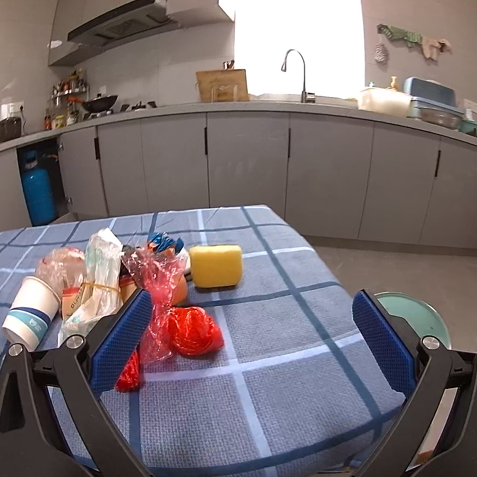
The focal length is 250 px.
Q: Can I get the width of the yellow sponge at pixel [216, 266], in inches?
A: 2.7
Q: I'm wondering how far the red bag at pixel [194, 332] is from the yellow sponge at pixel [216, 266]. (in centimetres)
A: 11.5
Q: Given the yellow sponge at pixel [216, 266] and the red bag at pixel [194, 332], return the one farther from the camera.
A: yellow sponge
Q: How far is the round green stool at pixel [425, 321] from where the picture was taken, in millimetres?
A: 393
